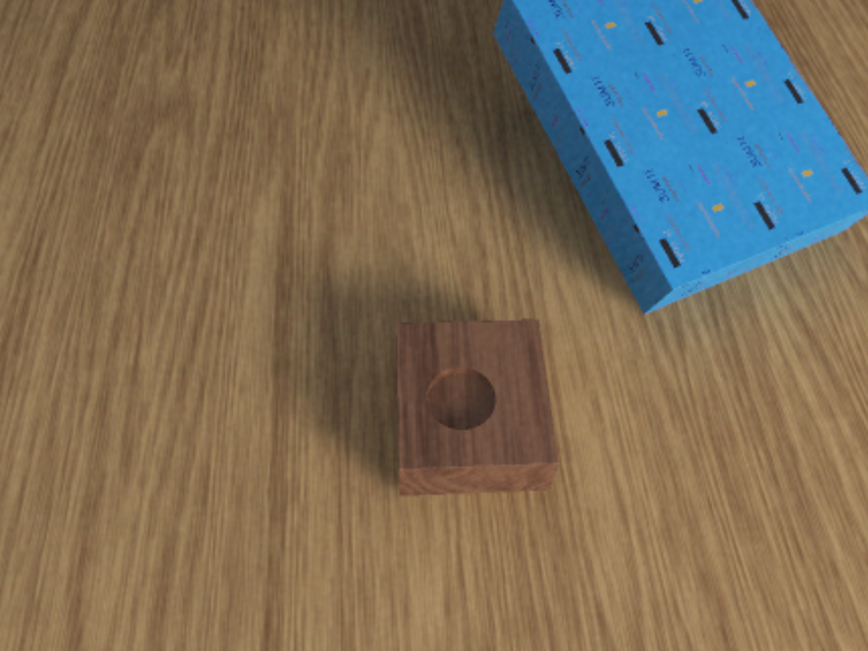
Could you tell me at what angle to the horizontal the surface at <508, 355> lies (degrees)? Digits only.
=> 0
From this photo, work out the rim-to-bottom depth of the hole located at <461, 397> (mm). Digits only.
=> 7
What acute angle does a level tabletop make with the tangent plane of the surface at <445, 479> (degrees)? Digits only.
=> 90
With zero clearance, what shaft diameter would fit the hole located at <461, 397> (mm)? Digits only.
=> 36
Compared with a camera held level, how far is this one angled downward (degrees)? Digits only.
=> 58
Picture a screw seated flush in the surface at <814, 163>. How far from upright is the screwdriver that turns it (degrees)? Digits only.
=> 16
